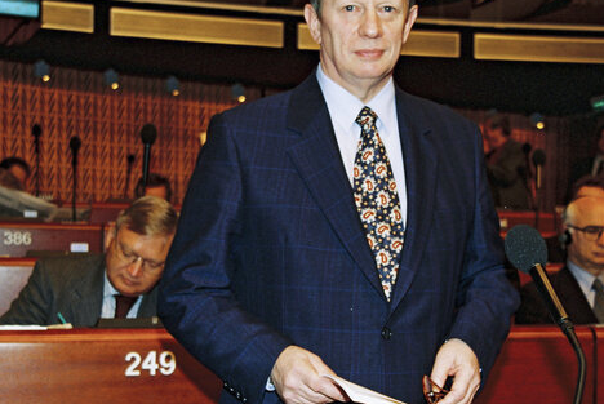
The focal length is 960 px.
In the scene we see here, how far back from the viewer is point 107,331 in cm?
284

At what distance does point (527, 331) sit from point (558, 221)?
5.29 meters

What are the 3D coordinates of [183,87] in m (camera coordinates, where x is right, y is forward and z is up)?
(-1.82, 14.86, 1.77)

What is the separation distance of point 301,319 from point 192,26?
1247 cm

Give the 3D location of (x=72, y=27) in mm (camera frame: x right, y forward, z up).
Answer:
(-3138, 13254, 2385)

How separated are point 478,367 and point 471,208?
360mm

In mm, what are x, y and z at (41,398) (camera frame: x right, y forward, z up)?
(-726, 2672, -548)

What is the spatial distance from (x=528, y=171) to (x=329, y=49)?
8305mm

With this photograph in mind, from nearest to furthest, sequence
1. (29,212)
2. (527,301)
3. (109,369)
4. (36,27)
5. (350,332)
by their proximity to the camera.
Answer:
(350,332), (109,369), (527,301), (29,212), (36,27)

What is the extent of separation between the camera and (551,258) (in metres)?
5.81

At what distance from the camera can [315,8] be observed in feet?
5.97

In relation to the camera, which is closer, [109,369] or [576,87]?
[109,369]

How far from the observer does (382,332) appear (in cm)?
168

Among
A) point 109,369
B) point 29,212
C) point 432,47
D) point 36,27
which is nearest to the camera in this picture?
point 109,369

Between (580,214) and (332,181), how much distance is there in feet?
9.51

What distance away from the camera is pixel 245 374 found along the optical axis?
5.25ft

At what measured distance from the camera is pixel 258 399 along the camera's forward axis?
1.61 metres

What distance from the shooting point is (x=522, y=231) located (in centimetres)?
167

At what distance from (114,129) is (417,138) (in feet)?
43.2

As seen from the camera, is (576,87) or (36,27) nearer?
(36,27)

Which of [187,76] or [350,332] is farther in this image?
[187,76]

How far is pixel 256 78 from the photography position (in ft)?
46.4

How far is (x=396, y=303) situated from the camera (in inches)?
66.2
